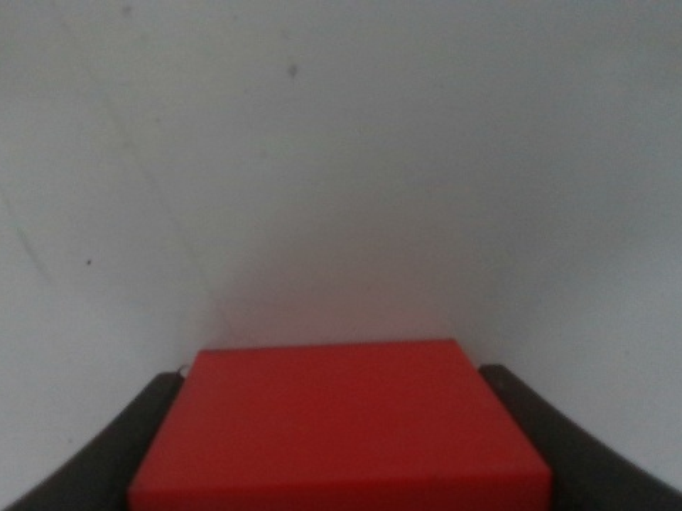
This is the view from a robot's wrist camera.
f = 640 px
> Which is at a greater distance from the camera, the spot at (30, 374) or the spot at (417, 413)? Answer in JSON.
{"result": "spot at (30, 374)"}
> Say the depth of the spot at (2, 134). Measure in inches. Answer in JSON.
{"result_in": 4.6}
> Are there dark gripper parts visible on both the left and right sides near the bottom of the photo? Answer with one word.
Yes
> What distance is the red cube at (340, 425) from the camera at (inches)? Answer in JSON.
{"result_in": 3.8}
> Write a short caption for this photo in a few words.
Red block between dark gripper fingers
> Tell me the distance between the red cube at (340, 425) and the spot at (2, 134). Measure in inches. Answer in JSON.
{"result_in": 3.2}
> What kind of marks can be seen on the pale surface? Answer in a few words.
Small dark specks and faint lines
